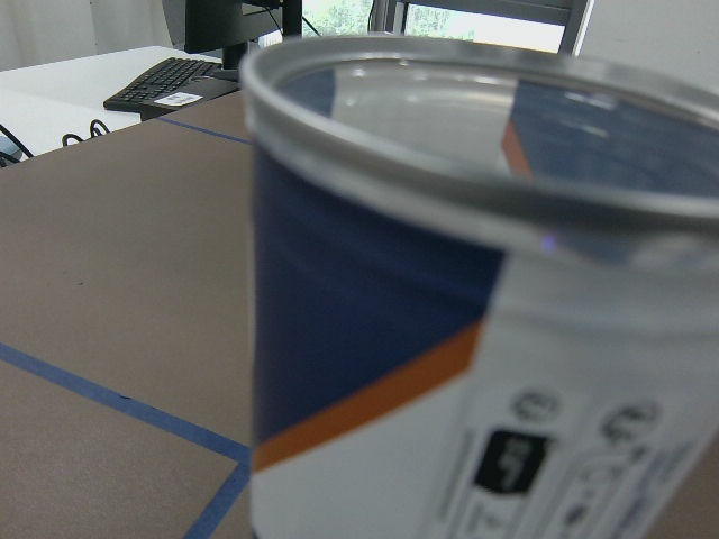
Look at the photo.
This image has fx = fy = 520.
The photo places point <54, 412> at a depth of 278 mm.
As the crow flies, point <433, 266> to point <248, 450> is 205 mm.
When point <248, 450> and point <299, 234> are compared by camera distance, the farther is point <248, 450>.
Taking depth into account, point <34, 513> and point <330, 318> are 211 mm apart.
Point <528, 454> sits 110 mm from the camera.
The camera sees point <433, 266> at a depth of 103 mm.
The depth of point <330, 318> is 105 mm.
